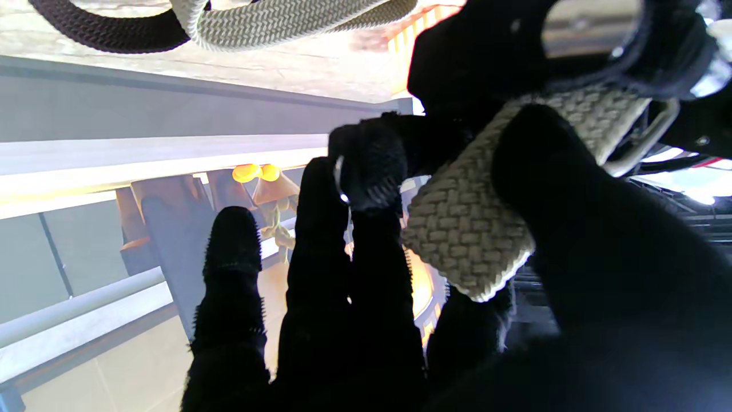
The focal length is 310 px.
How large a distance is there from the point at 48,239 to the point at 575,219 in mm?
411

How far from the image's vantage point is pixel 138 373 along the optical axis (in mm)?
324

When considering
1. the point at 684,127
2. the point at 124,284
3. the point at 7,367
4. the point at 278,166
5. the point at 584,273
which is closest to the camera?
the point at 584,273

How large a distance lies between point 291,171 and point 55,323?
0.387 meters

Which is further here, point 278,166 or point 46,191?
point 278,166

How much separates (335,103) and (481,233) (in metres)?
0.744

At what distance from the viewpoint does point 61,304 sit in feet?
0.942

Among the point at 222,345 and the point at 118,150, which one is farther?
the point at 118,150

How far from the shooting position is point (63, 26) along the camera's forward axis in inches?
7.96

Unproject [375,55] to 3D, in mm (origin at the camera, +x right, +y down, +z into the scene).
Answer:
(15, -237, 492)

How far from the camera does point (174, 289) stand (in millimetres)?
373

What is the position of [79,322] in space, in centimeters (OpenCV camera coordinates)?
(-27.4, 11.2, 29.5)

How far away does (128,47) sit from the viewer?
0.240 metres

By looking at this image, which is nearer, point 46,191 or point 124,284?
point 46,191

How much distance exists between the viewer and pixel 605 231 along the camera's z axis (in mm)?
58

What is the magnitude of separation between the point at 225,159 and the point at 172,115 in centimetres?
8.8

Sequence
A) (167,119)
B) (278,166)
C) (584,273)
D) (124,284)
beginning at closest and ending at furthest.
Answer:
(584,273)
(124,284)
(167,119)
(278,166)

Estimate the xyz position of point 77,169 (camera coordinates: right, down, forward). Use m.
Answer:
(-0.298, -0.038, 0.319)

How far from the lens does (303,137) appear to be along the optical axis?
640mm

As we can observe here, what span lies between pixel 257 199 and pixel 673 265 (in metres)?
0.513

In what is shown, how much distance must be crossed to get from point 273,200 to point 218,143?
126 mm

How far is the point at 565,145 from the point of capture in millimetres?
71

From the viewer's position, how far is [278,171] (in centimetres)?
56.4
